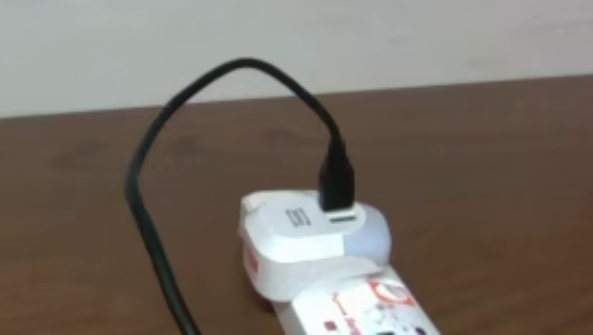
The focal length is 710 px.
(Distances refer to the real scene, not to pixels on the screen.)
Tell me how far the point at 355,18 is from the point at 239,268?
30.6 cm

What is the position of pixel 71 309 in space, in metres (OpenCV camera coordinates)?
(-0.120, 0.076, 0.363)

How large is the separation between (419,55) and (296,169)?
21.2 cm

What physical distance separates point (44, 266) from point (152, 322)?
85mm

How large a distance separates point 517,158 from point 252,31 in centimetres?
22.9

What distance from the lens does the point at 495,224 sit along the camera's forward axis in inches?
18.62

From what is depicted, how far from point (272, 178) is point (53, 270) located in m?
0.173

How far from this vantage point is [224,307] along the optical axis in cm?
37.4

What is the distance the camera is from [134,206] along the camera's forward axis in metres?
0.447

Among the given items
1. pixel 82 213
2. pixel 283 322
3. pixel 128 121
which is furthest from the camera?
pixel 128 121

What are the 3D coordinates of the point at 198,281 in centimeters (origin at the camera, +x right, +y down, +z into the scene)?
(-5.5, 6.4, 39.4)

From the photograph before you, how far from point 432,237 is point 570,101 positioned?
269 mm

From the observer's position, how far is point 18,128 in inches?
22.19

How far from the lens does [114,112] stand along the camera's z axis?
23.60 inches

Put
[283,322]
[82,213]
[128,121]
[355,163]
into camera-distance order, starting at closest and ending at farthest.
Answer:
[283,322]
[82,213]
[355,163]
[128,121]

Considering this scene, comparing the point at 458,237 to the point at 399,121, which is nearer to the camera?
the point at 458,237

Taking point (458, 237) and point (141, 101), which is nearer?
point (458, 237)

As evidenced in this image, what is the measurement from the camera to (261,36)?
2.033ft

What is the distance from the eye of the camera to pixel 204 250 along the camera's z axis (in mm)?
421

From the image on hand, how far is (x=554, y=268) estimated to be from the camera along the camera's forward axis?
43.6 cm

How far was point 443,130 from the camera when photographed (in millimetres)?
594

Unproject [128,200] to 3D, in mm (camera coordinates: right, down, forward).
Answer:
(-108, 21, 448)

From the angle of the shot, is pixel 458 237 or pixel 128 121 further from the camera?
pixel 128 121
